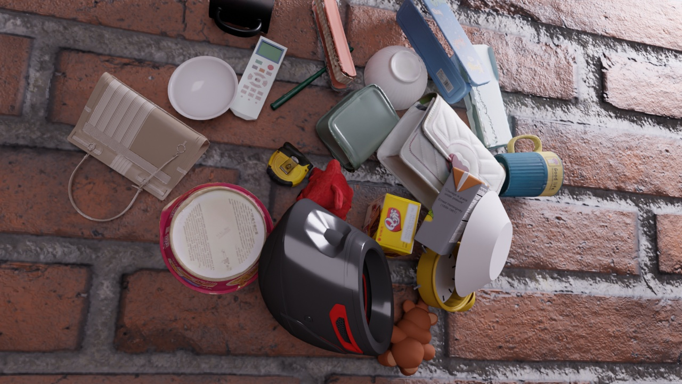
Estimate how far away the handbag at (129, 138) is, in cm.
74.4
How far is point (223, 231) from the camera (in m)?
0.70
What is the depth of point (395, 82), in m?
0.84
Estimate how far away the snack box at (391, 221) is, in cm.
79.5
